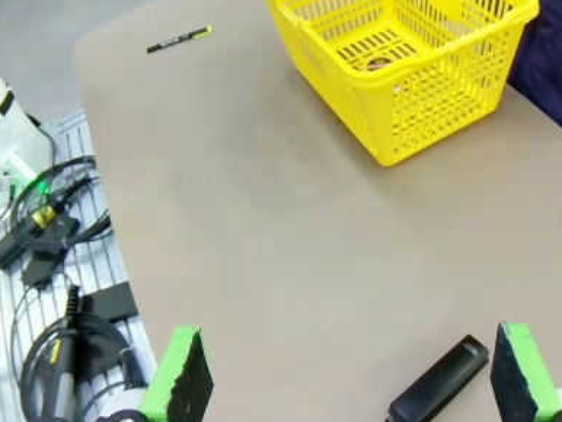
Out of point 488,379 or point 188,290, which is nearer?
point 488,379

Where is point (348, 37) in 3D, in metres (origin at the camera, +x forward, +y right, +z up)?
(0.831, 0.108, 0.286)

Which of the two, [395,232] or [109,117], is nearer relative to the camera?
[395,232]

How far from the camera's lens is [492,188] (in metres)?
0.613

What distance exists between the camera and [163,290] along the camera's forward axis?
2.107 feet

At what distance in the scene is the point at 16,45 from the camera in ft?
9.917

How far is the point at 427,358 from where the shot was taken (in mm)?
517

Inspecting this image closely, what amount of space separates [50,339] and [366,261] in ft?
1.740

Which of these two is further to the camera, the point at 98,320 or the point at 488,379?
the point at 98,320

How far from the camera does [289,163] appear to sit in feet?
2.350

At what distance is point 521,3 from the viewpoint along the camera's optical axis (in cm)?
53.6

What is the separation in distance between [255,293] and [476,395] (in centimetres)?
27.3

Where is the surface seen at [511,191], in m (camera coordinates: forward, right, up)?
(0.604, 0.282, 0.022)

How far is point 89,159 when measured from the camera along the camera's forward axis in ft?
3.356

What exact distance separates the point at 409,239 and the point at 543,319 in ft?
0.595

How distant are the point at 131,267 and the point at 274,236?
7.67 inches

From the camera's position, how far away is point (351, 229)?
0.630 metres

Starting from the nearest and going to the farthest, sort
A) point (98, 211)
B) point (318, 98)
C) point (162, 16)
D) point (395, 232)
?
1. point (395, 232)
2. point (318, 98)
3. point (98, 211)
4. point (162, 16)

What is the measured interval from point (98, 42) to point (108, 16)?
6.973ft

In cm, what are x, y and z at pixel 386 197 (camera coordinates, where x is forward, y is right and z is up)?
(64.6, 13.0, 1.7)

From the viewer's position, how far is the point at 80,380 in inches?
29.23

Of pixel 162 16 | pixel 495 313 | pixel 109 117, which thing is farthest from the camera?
pixel 162 16

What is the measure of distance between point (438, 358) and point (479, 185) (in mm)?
231
